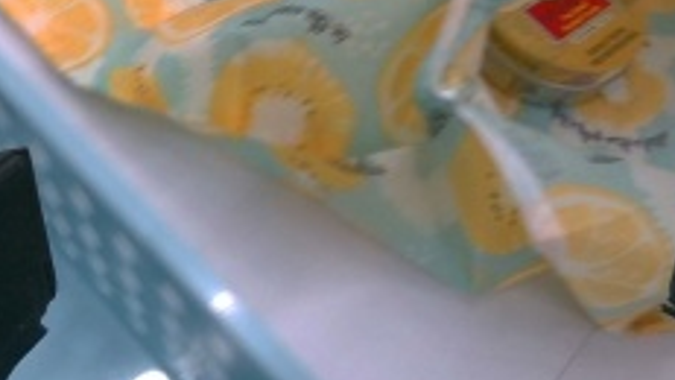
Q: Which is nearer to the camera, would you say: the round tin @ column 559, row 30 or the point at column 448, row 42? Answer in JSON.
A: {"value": "point at column 448, row 42"}
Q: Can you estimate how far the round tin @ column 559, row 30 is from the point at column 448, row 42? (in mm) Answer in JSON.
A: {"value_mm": 110}
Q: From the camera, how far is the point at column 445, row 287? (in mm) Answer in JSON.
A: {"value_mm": 215}
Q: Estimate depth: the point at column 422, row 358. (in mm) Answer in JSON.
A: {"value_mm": 203}
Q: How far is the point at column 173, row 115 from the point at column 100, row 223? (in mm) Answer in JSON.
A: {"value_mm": 72}
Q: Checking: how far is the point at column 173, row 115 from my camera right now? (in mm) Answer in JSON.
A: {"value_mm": 199}
